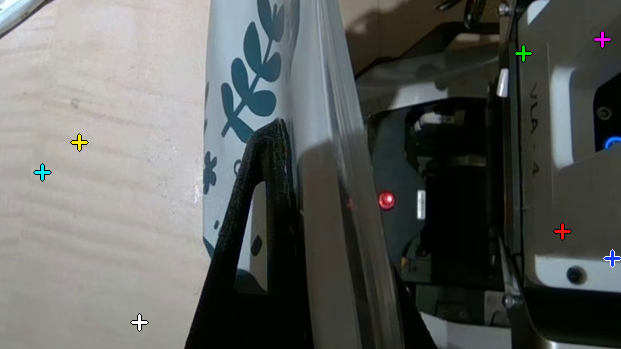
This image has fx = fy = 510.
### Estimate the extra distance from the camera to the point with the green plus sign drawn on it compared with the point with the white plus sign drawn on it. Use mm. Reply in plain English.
Estimated 137 mm.

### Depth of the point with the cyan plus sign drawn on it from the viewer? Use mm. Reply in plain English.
Somewhere near 252 mm.

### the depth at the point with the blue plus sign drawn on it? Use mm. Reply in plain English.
The camera is 328 mm from the point with the blue plus sign drawn on it.

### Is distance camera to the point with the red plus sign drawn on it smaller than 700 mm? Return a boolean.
true

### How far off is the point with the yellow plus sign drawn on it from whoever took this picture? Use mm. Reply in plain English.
It's about 255 mm away.

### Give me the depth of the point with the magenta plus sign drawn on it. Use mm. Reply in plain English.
283 mm from the camera.

